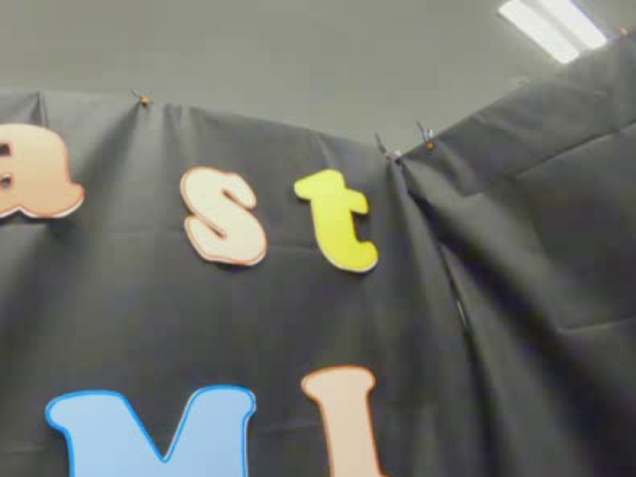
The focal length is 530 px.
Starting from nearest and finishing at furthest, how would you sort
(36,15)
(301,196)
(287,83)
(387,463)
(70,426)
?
(70,426) → (387,463) → (301,196) → (36,15) → (287,83)

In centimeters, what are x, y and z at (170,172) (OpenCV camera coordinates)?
(-27.4, -14.9, 98.4)

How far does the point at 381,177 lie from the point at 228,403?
32.17 inches

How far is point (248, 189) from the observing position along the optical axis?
1.055 meters

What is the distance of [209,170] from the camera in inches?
40.80

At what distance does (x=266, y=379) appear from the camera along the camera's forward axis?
883 mm

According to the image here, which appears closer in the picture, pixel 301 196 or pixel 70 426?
pixel 70 426

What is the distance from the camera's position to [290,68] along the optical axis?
2378mm

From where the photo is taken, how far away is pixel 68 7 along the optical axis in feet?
5.897

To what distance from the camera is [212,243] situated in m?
0.940

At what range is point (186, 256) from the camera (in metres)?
0.901

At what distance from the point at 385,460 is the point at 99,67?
6.541 ft

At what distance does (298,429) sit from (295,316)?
24.0cm

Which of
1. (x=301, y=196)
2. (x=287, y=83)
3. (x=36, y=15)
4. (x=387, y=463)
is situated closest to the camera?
(x=387, y=463)

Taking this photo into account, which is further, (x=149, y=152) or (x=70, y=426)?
(x=149, y=152)

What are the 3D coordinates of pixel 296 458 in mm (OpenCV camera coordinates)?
(-16, 426, 845)

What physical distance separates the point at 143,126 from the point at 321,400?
69.4cm

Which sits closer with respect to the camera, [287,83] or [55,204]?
[55,204]

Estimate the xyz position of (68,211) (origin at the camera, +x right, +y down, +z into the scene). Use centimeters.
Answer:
(-42.4, -6.6, 83.4)

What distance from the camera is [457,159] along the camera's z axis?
4.376 feet

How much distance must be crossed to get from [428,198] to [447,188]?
0.064 metres

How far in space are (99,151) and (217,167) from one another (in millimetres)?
245

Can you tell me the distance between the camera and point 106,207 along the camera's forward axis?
86.5 centimetres
